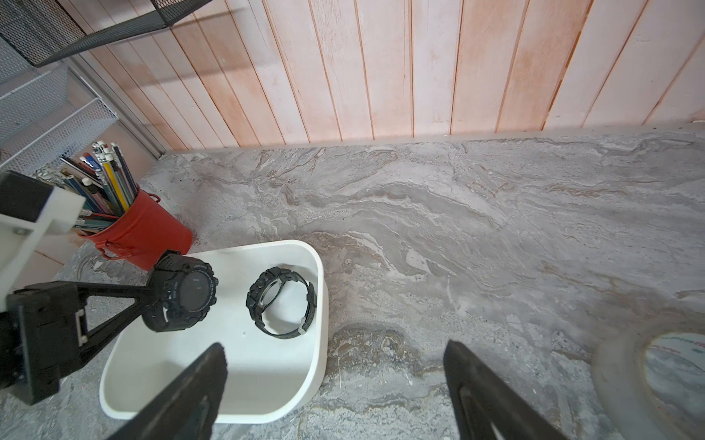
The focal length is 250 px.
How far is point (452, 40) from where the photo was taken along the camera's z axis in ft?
1.113

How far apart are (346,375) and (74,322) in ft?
0.774

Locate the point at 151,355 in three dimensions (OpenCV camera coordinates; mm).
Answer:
(-231, 161, 306)

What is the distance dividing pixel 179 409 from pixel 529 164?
44.8cm

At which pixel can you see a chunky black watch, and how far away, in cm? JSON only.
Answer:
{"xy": [183, 293], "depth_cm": 25.0}

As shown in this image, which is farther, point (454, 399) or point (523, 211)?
point (523, 211)

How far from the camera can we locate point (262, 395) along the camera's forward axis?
0.876ft

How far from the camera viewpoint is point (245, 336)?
31.6cm

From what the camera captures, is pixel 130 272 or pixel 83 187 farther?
pixel 130 272

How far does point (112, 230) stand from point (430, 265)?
42.9cm

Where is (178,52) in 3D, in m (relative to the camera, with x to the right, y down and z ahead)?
(-0.312, -0.301, 0.483)

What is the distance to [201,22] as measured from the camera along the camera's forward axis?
1.415 feet

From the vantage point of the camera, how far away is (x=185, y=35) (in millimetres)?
455

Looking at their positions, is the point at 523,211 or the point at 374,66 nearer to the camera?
the point at 523,211

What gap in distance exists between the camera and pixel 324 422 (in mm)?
246

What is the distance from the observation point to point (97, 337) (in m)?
0.200

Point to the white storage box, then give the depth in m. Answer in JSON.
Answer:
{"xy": [267, 365], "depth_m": 0.288}

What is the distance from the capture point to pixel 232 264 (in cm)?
33.6

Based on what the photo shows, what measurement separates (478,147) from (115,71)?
78.1 centimetres
